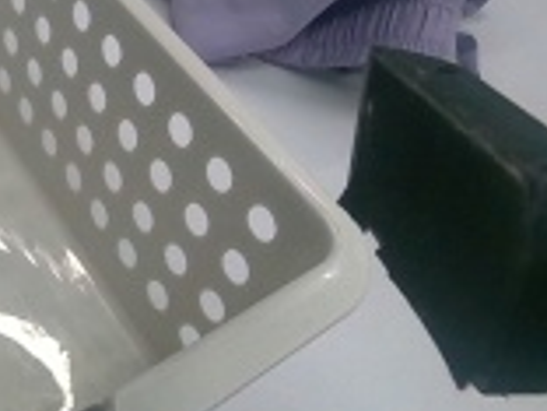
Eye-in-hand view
How far is it from the surface at x=106, y=391 over to the surface at x=138, y=381? Report lengths in cm. Number only.
9.3
What's the camera depth reading for the surface at x=106, y=391? Report lengths in cm. Number only.
20.3
Ranking the surface at x=208, y=86 and the surface at x=461, y=219 by distance from the camera, which comes out farther?
surface at x=208, y=86
